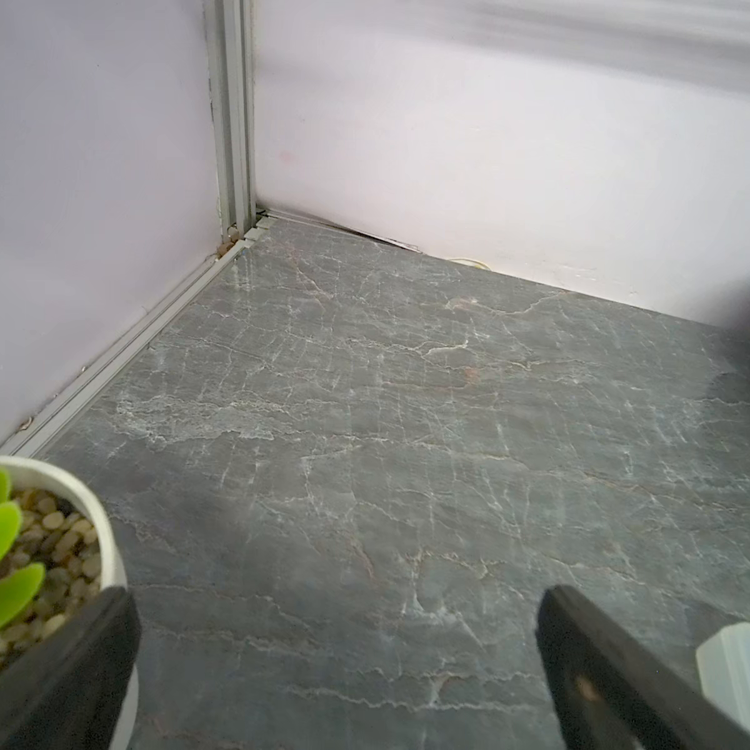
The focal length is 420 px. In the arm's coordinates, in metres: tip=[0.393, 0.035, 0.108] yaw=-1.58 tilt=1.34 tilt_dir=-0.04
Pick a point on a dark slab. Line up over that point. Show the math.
Dark slab: at (397, 439)
Going straight down, the gripper lands at: (305, 724)
Gap right in the picture ≈ 0.052 m
Gap up in the picture ≈ 0.131 m
Picture right, in the arm's axes = (cos(yaw), sin(yaw)) = (cos(-1.58), sin(-1.58)) = (-0.009, -1.000)
Picture up, in the arm's axes = (-sin(yaw), cos(yaw)) = (1.000, -0.009)
Move = gap right * picture right + gap up * picture up = 0.052 * (-0.009, -1.000) + 0.131 * (1.000, -0.009) = (0.131, -0.053) m
Goal = tip + move = (0.393, 0.035) + (0.131, -0.053) = (0.524, -0.018) m
Length of the move = sqrt(0.131^2 + (-0.053)^2) = 0.141 m
Lined up already (within 0.02 m)? 0.141 >= 0.02, so no
